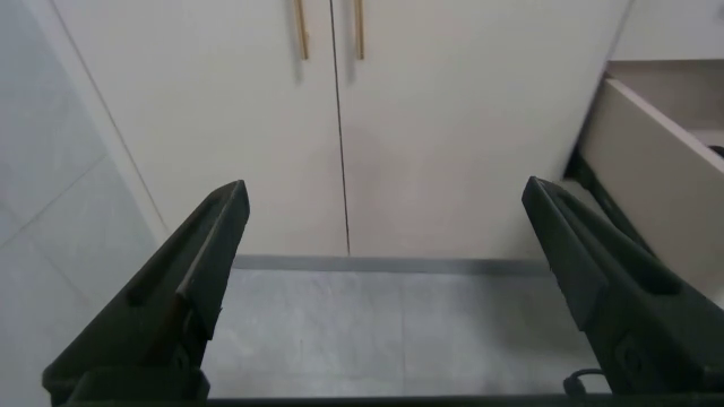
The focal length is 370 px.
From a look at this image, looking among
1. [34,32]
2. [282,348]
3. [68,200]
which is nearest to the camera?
[34,32]

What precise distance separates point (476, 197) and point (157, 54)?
1.893 ft

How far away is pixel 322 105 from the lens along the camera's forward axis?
591 millimetres

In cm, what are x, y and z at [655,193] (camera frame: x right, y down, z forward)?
(38.4, -1.8, 47.4)

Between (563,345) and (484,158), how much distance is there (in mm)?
452

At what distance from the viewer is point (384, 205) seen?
722 millimetres

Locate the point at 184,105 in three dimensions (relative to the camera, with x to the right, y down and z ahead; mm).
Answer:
(-276, -163, 591)

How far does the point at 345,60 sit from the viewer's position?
544mm

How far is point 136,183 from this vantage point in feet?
2.266

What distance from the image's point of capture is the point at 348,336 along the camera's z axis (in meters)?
0.806

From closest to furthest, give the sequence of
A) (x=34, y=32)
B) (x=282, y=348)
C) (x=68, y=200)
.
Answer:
(x=34, y=32) → (x=68, y=200) → (x=282, y=348)

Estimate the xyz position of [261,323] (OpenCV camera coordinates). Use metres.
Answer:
(-0.215, 0.258, 0.827)

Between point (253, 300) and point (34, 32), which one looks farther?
point (253, 300)

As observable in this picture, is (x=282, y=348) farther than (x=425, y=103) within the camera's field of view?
Yes

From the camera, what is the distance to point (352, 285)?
884 millimetres

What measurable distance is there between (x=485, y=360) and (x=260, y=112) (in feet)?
2.137

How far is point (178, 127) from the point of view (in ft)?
2.022

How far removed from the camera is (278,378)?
74.3 cm

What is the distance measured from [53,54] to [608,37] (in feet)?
2.580

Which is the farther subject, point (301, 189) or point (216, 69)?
point (301, 189)

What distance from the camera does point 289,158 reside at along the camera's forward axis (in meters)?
0.657

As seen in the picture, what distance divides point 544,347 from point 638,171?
439mm

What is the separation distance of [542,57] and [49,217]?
0.750m
